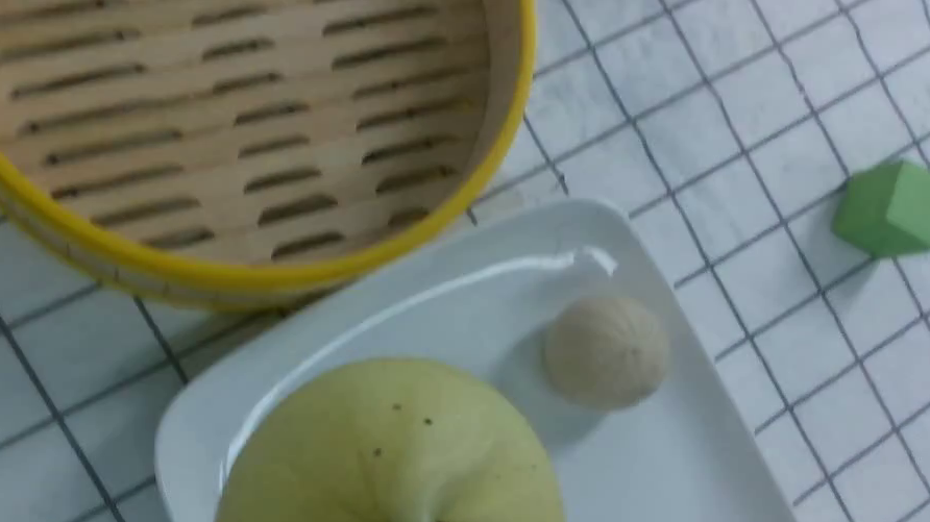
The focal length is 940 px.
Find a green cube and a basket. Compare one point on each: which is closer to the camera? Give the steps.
Green cube: pixel (898, 202), depth ≈ 43.2 cm
Basket: pixel (230, 124), depth ≈ 35.3 cm
Depths: 35.3 < 43.2
Answer: basket
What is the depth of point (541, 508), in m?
0.124
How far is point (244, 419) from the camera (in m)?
0.353
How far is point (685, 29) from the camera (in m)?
0.454
